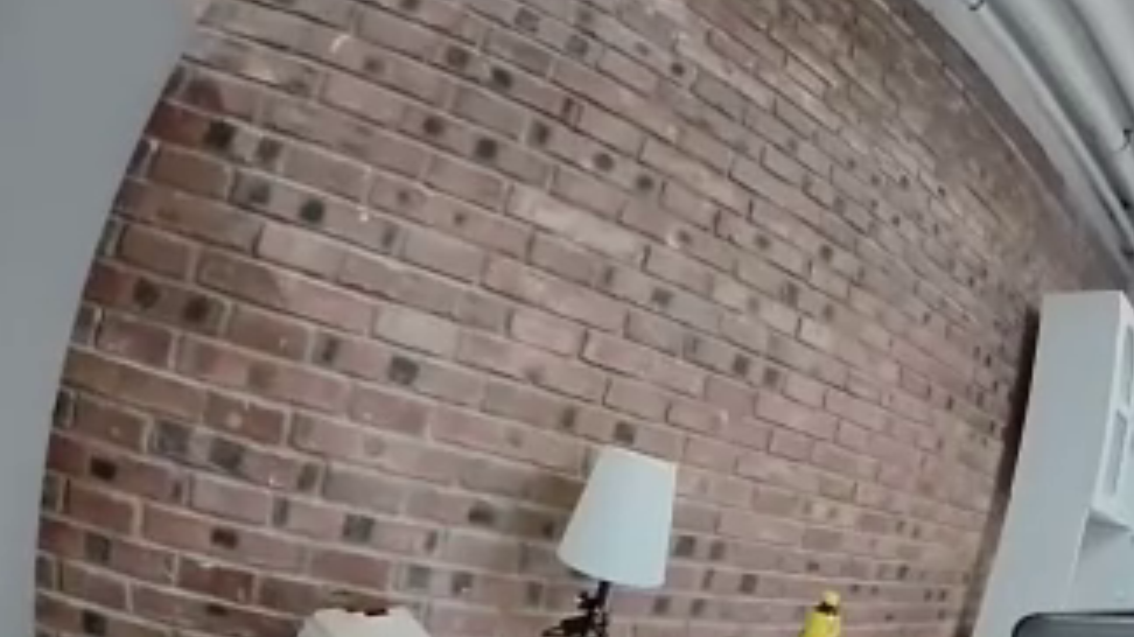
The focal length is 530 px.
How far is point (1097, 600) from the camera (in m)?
1.610
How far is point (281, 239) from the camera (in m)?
0.610
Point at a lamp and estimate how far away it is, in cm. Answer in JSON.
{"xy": [624, 523], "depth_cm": 69.3}
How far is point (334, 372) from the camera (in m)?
0.659
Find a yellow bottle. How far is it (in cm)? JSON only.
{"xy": [824, 624], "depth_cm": 89.4}
